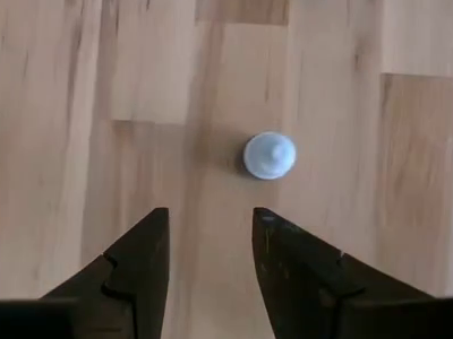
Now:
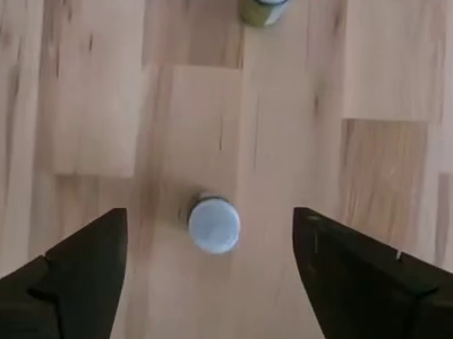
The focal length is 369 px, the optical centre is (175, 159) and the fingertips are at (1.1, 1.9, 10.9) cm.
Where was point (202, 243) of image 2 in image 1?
[255, 172]
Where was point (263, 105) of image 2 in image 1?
[306, 60]
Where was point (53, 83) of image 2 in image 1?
[113, 37]
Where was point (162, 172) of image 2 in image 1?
[213, 119]
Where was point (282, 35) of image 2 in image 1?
out of view
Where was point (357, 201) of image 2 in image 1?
[395, 150]
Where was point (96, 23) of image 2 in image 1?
out of view
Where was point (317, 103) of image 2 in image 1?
[357, 58]
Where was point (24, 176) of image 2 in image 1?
[84, 122]
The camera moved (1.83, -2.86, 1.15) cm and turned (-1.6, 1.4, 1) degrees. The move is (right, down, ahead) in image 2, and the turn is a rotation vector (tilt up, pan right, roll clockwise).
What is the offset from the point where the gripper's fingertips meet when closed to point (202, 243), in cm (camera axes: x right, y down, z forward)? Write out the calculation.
In image 1: (255, 172)
Lens distortion: small
Corrected for the turn = (255, 172) rotated by (1.6, -1.4, -1) degrees = (246, 160)
Shift in y = 160 - 243 = -83 px
Pixels from centre = 160 - 159 = 1 px
Depth = (focal length · move down - pixels from centre · move ahead) / shift = (369 · (-2.86) - 1 · 1.15) / (-83) = (-1055.34 - 1.15) / (-83) = -1056.49 / (-83) = 12.7 cm
Right of the camera = (x - centre x) · depth / focal length = (202 - 175) · 12.7 / 369 = 0.9 cm
Down from the camera = (y - centre y) · depth / focal length = (243 - 159) · 12.7 / 369 = 2.9 cm
Offset = (right, down, depth) - fingertips = (0.9, 2.9, 12.7) - (1.1, 1.9, 10.9) = (-0.2, 1.0, 1.8) cm
Between the fingers? maybe
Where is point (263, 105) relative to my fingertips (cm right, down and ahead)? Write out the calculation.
In image 1: (306, 60)
Lens distortion: small
Corrected for the turn = (306, 60) rotated by (1.6, -1.4, -1) degrees = (295, 48)
Shift in y = 48 - 105 = -57 px
Pixels from centre = 48 - 159 = -111 px
Depth = (focal length · move down - pixels from centre · move ahead) / shift = (369 · (-2.86) - (-111) · 1.15) / (-57) = (-1055.34 - (-127.65)) / (-57) = -927.69 / (-57) = 16.3 cm
Right of the camera = (x - centre x) · depth / focal length = (263 - 175) · 16.3 / 369 = 3.9 cm
Down from the camera = (y - centre y) · depth / focal length = (105 - 159) · 16.3 / 369 = -2.4 cm
Offset = (right, down, depth) - fingertips = (3.9, -2.4, 16.3) - (1.1, 1.9, 10.9) = (2.8, -4.3, 5.4) cm
Between the fingers? no
